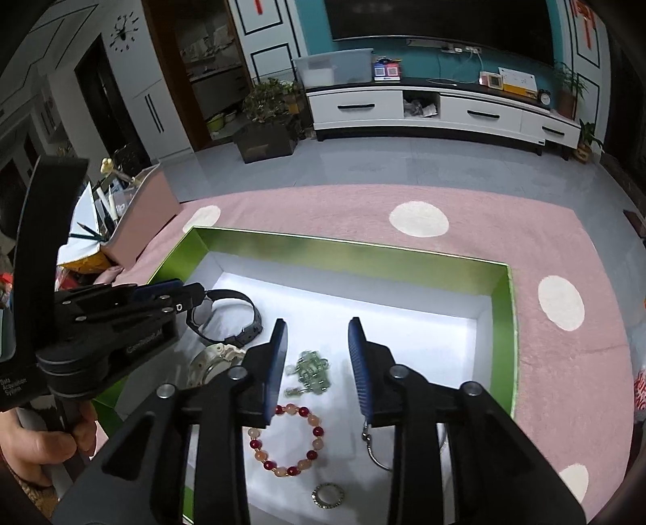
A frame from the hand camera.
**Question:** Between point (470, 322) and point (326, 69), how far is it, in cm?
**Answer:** 160.0

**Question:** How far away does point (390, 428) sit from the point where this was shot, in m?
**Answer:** 0.141

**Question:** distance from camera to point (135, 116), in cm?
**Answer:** 189.6

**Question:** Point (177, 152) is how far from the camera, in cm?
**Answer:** 226.3

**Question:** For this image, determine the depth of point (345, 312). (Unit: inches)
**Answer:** 8.4

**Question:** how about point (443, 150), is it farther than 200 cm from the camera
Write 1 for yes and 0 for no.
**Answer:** 0

